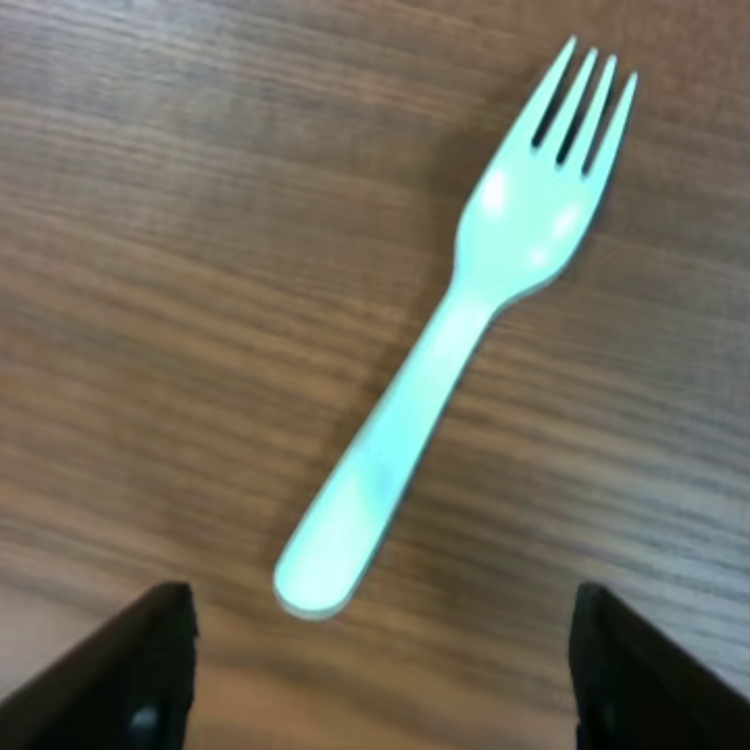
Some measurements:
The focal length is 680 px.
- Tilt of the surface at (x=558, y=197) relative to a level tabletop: 2 deg
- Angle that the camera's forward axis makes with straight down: 23 deg
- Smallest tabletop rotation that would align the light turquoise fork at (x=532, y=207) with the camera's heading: 24 deg
